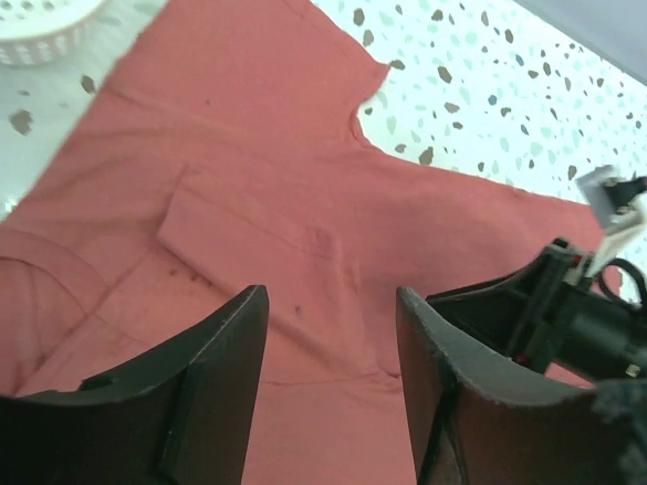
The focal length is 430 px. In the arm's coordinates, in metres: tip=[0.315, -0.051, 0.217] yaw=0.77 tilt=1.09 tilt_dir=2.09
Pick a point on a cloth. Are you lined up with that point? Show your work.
Cloth: at (218, 170)
Going straight down, the gripper lands at: (225, 300)
Error right in the picture ≈ -0.011 m
Error up in the picture ≈ 0.102 m
Picture right, in the arm's axes = (cos(yaw), sin(yaw)) = (cos(0.77), sin(0.77)) = (0.718, 0.696)
Picture up, in the arm's axes = (-sin(yaw), cos(yaw)) = (-0.696, 0.718)
Move = error right · picture right + error up · picture up = -0.011 · (0.718, 0.696) + 0.102 · (-0.696, 0.718) = (-0.079, 0.066) m
Target = tip + move = (0.315, -0.051) + (-0.079, 0.066) = (0.236, 0.015) m
Distance to move = √((-0.079)² + 0.066²) = 0.103 m
Lined up (within 0.02 m)? 0.103 ≥ 0.02, so no
